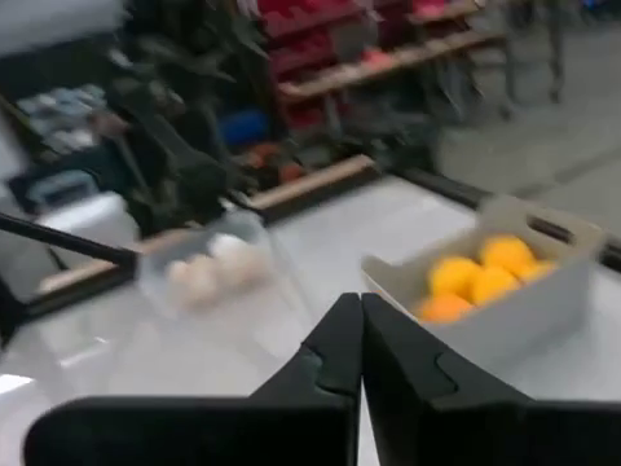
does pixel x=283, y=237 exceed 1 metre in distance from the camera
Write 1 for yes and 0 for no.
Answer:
0
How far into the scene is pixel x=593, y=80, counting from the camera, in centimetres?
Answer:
387.0 centimetres.
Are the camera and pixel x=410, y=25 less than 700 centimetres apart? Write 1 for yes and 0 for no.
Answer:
1
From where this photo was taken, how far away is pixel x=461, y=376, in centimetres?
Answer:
6.4 centimetres.
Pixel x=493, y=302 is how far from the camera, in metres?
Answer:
0.321 metres.
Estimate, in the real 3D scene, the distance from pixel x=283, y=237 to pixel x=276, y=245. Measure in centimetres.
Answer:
2.9 centimetres.
